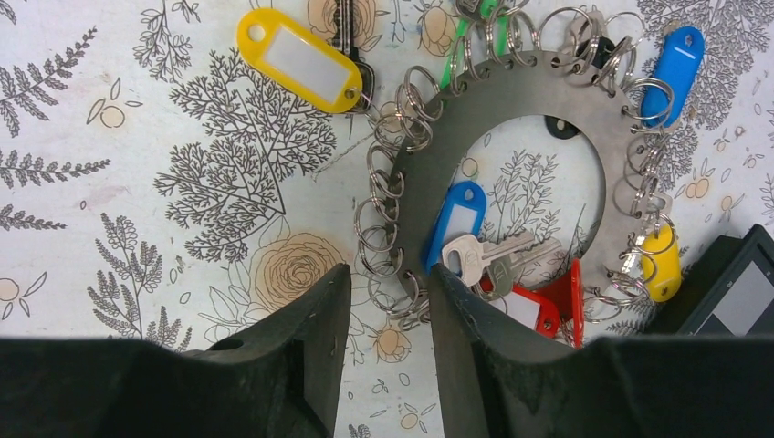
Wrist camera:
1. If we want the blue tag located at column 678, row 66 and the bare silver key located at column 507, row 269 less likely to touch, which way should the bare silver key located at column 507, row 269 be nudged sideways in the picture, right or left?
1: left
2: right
1
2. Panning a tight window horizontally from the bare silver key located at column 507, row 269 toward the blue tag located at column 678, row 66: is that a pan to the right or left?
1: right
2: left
1
